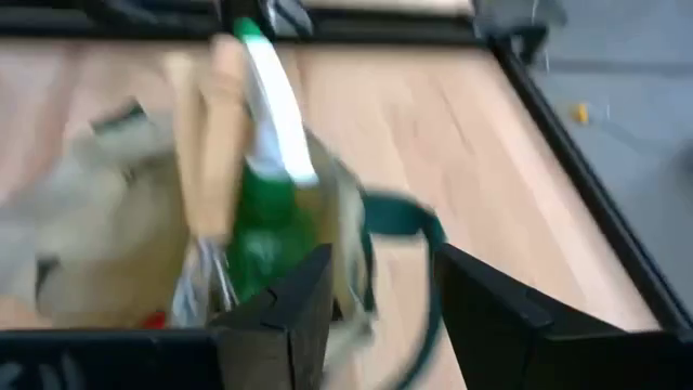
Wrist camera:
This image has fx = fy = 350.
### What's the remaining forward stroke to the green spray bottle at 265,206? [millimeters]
74

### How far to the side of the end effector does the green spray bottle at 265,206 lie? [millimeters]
54 to the left

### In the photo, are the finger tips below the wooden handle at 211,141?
Yes.

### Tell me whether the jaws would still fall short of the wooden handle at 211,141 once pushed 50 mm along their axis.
Yes.

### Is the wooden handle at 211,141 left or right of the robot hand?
left

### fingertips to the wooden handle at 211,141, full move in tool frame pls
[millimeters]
78 to the left / 21 up / 74 forward

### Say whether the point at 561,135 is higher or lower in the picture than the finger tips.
Higher.

